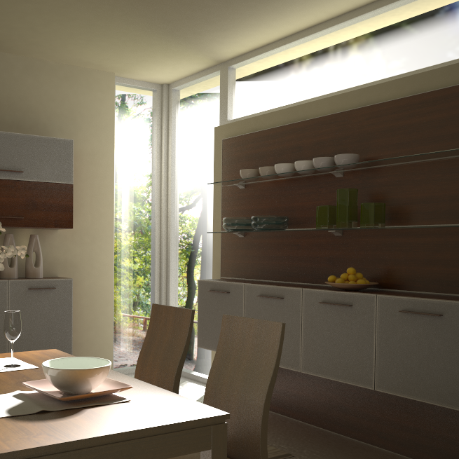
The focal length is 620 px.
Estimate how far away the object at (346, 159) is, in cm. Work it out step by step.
Edge pixels: (334, 160), (359, 157)
Physical size ~ 16.7 cm
Apparent size = sqrt((359 - 334)**2 + (160 - 157)**2) = 25 px
Depth = focal length * physical size / apparent size = 620 * 16.7 / 25 = 414.2 cm
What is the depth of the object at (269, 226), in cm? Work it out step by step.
Edge pixels: (251, 226), (287, 226)
Physical size ~ 27.3 cm
Apparent size = 287 - 251 = 36 px
Depth = focal length * physical size / apparent size = 620 * 27.3 / 36 = 470.2 cm
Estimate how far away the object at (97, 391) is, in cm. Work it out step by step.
Edge pixels: (30, 387), (130, 386)
Physical size ~ 34.1 cm
Apparent size = sqrt((130 - 30)**2 + (387 - 386)**2) = 100 px
Depth = focal length * physical size / apparent size = 620 * 34.1 / 100 = 211.4 cm
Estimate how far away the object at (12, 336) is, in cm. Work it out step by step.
Edge pixels: (12, 310), (12, 367)
Physical size ~ 23.7 cm
Apparent size = 367 - 310 = 57 px
Depth = focal length * physical size / apparent size = 620 * 23.7 / 57 = 257.8 cm
